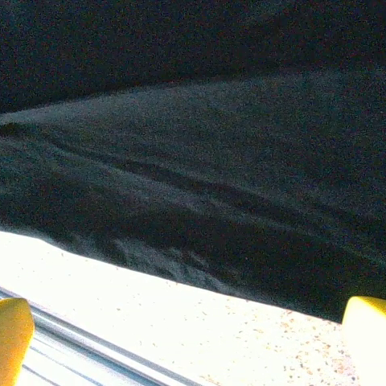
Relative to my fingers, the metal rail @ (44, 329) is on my left.
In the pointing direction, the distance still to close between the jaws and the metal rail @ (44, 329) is 15.7 cm.
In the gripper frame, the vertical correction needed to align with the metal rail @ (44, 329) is 19.2 cm down.
